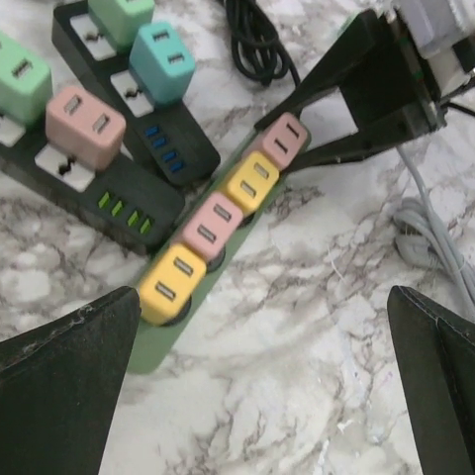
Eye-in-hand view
sideways offset of the yellow plug from fingertips:
Left by 6cm
approach-axis distance from the jaw tips to the yellow plug:
6cm
